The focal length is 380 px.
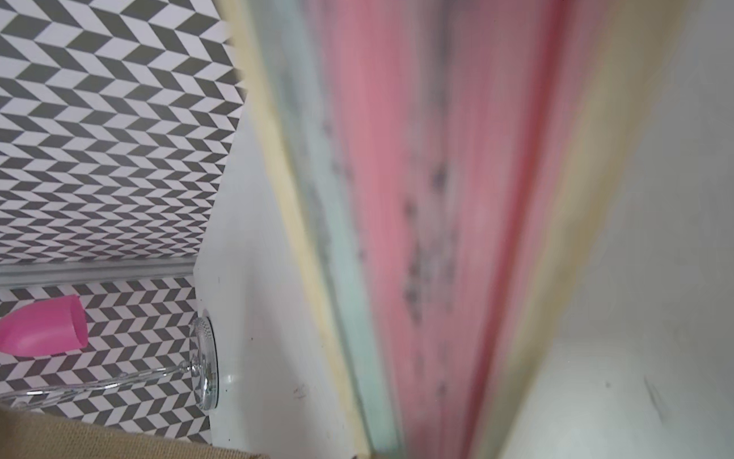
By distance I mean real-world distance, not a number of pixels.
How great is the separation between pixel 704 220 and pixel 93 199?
673mm

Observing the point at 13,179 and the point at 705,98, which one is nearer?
the point at 705,98

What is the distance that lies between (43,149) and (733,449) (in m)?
0.60

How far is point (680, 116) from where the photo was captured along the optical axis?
9.4 centimetres

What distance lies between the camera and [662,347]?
96 millimetres

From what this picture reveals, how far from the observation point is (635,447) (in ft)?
0.33

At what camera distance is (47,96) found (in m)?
0.39

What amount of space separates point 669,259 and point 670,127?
1.23 inches

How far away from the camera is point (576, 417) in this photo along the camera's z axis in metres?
0.11

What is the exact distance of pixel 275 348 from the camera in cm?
32.6

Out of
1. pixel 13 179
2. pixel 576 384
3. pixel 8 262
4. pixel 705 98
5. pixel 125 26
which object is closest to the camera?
pixel 705 98

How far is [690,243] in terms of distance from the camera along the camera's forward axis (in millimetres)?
91

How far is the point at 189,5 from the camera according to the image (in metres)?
0.34

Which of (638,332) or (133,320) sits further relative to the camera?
(133,320)

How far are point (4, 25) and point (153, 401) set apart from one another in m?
0.63

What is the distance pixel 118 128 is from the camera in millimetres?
450

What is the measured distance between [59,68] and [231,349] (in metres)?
0.31

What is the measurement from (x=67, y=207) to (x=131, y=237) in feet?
0.46

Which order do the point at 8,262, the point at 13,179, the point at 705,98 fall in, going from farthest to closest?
the point at 8,262
the point at 13,179
the point at 705,98

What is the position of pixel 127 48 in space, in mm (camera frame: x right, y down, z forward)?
(-218, -153, 363)

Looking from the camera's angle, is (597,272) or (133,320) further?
(133,320)

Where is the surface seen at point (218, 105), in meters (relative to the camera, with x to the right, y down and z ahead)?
(-0.170, -0.131, 0.451)

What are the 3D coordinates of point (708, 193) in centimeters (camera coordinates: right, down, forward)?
(8.2, -0.8, 8.9)
